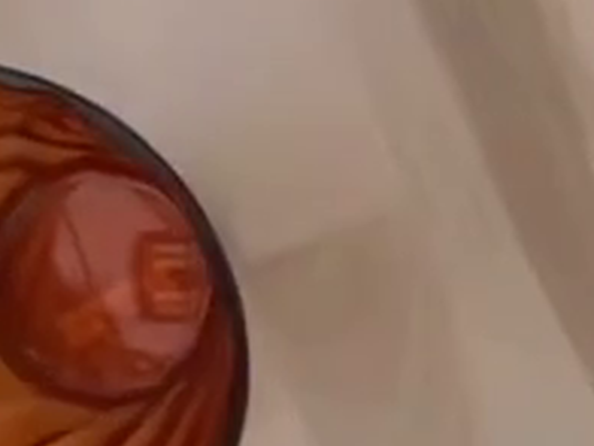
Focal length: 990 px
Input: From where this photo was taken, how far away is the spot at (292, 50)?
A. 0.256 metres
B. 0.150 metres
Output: A
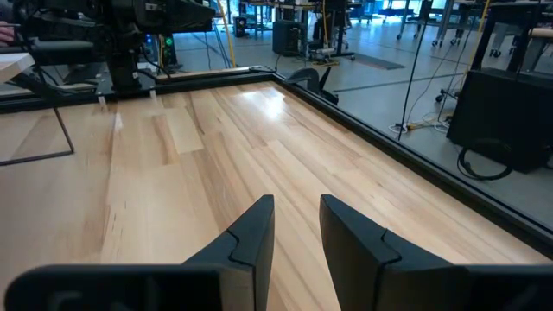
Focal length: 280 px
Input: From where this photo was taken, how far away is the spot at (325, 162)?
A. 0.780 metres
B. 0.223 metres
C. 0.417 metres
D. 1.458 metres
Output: C
